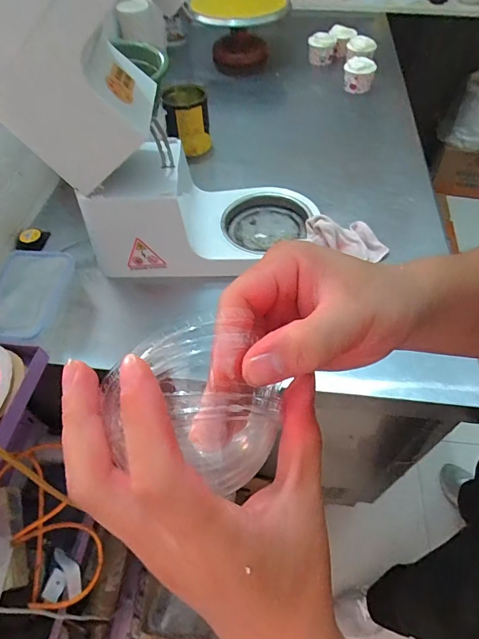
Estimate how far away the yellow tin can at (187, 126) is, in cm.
89.0
